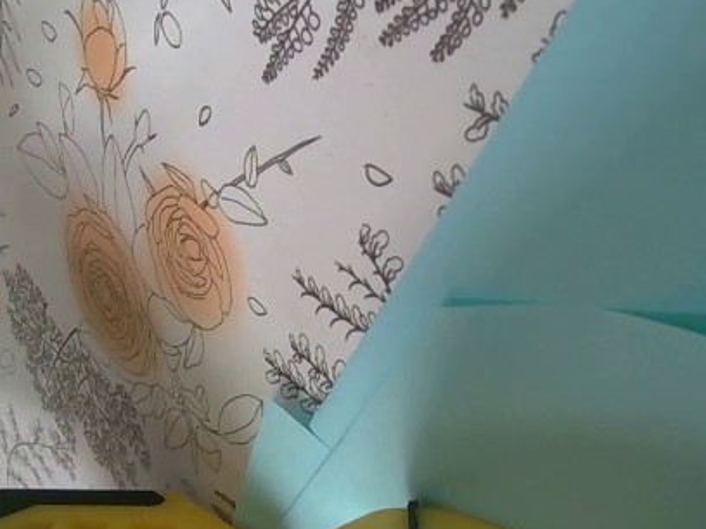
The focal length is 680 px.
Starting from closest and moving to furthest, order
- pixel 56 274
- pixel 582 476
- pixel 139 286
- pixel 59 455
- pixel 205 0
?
pixel 582 476, pixel 205 0, pixel 139 286, pixel 56 274, pixel 59 455

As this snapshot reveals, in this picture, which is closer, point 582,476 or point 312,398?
point 582,476

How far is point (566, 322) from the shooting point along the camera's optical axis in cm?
6.5

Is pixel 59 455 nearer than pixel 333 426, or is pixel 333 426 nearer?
pixel 333 426

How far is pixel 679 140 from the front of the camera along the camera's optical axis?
0.173 ft

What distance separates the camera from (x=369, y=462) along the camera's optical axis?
0.10 m

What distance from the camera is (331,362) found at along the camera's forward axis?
9.8 centimetres

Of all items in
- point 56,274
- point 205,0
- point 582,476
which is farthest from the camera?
point 56,274

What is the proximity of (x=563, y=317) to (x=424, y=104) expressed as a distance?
0.086 feet

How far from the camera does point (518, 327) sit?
0.07 metres

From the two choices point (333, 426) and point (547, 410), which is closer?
point (547, 410)

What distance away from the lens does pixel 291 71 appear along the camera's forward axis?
0.282 ft

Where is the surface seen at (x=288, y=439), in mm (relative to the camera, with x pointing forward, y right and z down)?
(111, -11, 29)

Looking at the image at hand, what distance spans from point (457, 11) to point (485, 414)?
4.4cm

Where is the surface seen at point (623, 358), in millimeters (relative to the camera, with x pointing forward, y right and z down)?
(62, 26, 9)

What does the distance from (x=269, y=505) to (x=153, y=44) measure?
0.08 meters

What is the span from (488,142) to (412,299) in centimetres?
2.2

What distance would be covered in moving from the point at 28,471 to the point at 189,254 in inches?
7.90

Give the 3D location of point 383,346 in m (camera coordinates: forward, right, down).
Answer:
(0.087, 0.004, 0.011)

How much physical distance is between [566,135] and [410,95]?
0.02m

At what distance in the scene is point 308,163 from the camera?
0.290 ft

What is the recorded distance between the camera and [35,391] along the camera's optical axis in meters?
0.23

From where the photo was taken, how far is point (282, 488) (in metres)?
0.12
